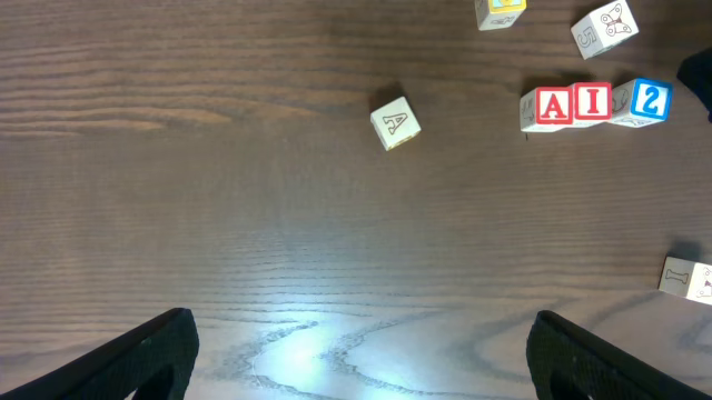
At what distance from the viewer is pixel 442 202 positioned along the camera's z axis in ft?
1.030

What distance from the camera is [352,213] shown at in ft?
1.034

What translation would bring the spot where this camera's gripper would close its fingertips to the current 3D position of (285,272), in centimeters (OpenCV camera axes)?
(-6.3, 3.0, 22.1)

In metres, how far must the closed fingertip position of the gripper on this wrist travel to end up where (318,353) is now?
0.245

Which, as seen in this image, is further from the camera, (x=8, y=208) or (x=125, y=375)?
(x=8, y=208)

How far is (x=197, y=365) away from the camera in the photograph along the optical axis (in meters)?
0.318

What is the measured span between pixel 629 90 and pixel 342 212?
0.249 m

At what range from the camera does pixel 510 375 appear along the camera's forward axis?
314 millimetres

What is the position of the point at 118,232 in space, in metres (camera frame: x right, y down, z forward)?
(-0.213, 0.029, 0.318)

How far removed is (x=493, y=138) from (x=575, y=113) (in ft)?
0.209

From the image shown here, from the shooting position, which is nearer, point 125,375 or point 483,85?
point 125,375

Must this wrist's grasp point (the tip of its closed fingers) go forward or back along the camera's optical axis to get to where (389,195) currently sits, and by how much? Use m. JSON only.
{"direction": "forward", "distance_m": 0.219}

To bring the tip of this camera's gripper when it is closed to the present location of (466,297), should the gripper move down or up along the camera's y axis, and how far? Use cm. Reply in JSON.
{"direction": "down", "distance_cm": 5.1}

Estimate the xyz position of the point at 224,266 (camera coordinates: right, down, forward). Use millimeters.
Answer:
(-118, 58, 317)

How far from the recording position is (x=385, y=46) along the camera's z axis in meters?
0.314

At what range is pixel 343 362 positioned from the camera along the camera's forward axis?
0.316 metres

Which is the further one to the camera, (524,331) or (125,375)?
(524,331)

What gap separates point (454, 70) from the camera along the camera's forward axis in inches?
12.33

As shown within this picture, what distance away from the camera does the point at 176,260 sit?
1.042 ft

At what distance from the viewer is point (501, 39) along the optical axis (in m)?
0.313

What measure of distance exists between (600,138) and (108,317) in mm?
461

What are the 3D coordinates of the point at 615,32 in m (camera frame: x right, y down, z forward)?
(0.202, -0.132, 0.281)

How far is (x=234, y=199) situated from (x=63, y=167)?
0.157m

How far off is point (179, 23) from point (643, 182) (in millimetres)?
430

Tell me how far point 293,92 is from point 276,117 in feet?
0.085
